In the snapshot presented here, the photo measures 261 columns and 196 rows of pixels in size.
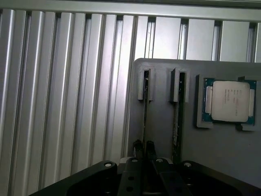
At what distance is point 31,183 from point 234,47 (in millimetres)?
300

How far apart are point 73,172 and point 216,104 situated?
186 millimetres

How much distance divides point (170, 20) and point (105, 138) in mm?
165

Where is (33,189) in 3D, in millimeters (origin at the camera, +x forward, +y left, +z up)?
(200, 122, -113)

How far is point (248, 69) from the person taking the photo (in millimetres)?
181

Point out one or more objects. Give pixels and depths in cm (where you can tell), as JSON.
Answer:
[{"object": "grey holder", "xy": [161, 130], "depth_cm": 18.7}, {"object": "processor chip", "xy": [229, 101], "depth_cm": 16.9}, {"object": "ram", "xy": [144, 110]}]

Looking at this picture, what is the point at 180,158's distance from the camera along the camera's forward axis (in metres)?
0.17

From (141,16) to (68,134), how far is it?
0.565 feet

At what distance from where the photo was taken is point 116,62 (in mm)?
199

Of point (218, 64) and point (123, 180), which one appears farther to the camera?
point (218, 64)

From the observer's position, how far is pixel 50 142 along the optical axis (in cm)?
20.1

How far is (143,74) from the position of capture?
0.575 feet

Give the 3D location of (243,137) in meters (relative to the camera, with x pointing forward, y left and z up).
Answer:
(0.179, -0.127, -0.042)

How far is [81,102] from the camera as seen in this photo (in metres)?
0.20

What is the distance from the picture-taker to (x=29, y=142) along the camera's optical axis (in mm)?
203

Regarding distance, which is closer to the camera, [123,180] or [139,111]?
[123,180]

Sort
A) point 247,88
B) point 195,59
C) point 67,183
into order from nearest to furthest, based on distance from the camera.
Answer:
point 67,183 → point 247,88 → point 195,59

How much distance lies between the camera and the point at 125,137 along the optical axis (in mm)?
195
